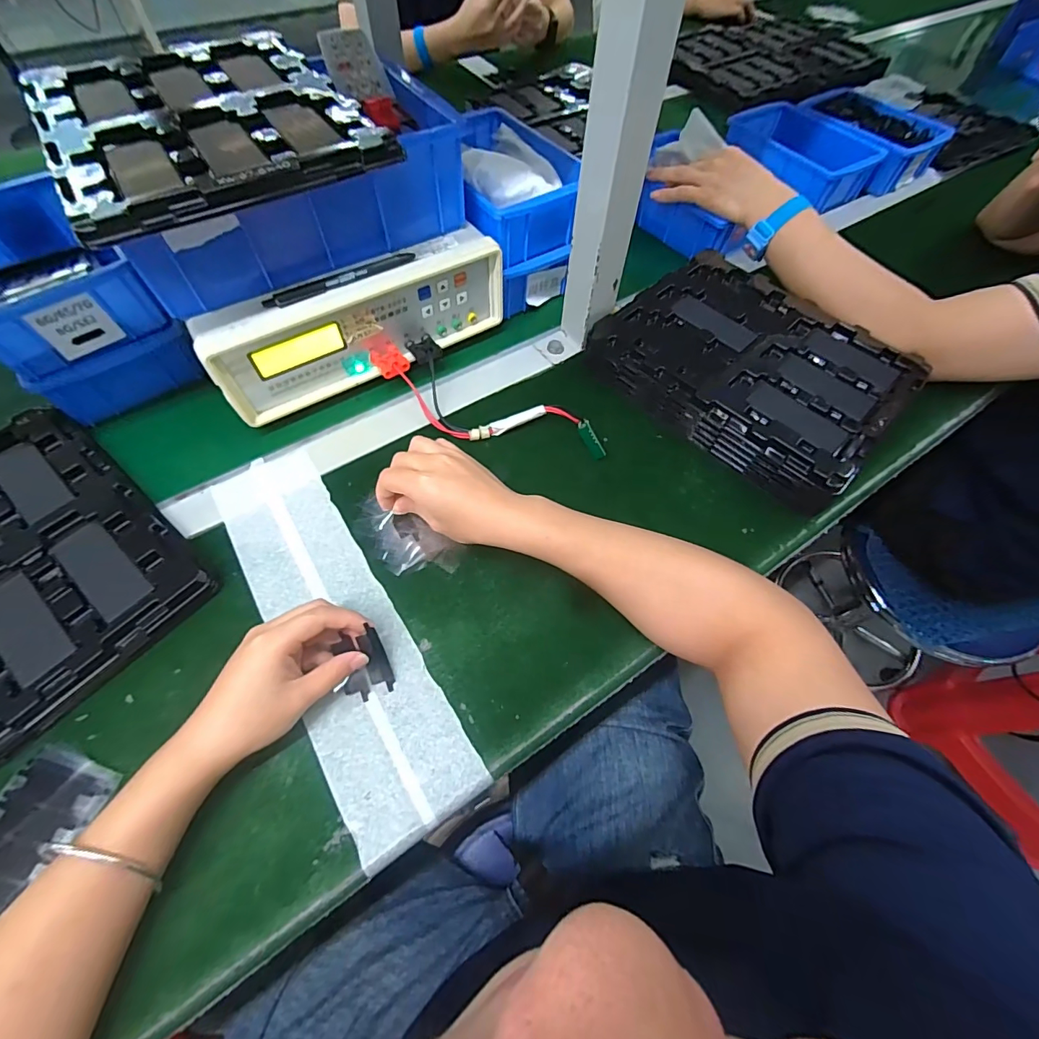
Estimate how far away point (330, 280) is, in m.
0.407
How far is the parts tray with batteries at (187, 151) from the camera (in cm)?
36.2
